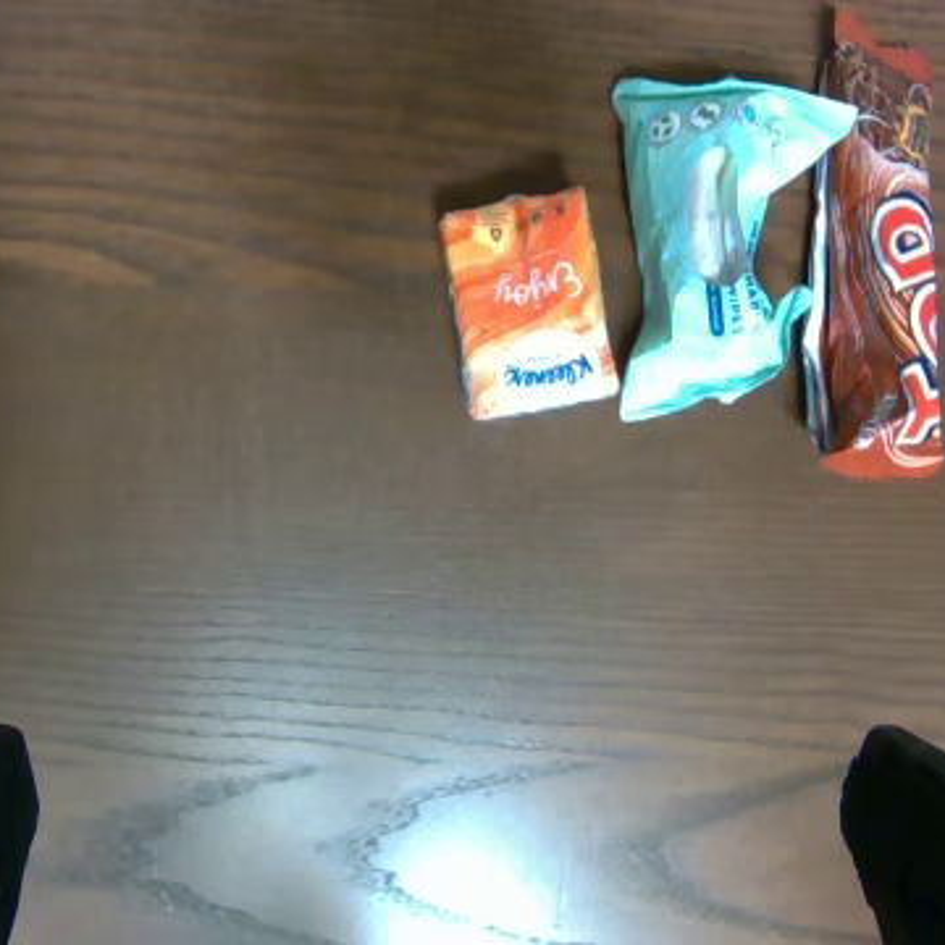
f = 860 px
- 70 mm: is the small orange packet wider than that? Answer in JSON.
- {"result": false}
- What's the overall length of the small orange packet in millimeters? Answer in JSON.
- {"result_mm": 75}
